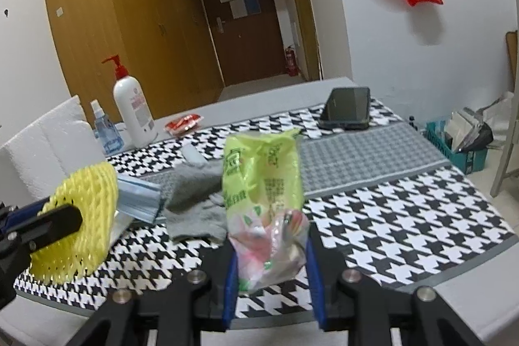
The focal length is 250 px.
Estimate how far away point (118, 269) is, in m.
0.21
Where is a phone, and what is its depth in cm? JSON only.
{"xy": [347, 108], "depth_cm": 39.3}
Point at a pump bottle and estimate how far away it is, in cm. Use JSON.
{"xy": [134, 106], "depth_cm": 43.6}
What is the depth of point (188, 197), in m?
0.26
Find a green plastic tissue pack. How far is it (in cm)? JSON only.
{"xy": [262, 180], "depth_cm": 10.7}
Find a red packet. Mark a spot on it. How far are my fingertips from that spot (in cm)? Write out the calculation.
Where the fingertips would meet: at (274, 232), depth ≈ 12.9 cm
Red packet: at (184, 124), depth ≈ 46.7 cm
Forward = object depth − fingertip depth = 46.7 − 12.9 = 33.8 cm
Right of the fingertips ≈ -17.3 cm
Down from the fingertips ≈ -11.2 cm
Total distance = √(forward² + right² + down²) = √(33.8² + (-17.3)² + (-11.2)²) = 39.6 cm
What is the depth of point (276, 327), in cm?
14.7
